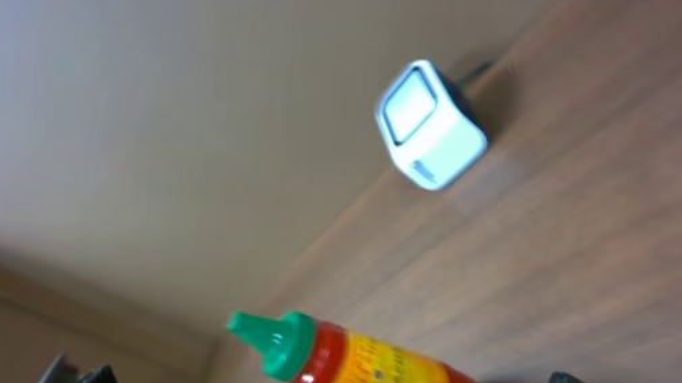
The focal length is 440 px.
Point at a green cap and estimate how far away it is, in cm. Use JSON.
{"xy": [282, 339], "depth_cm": 24.2}
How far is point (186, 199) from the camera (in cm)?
78.7
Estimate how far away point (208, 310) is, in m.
1.031
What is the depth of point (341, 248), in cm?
68.3
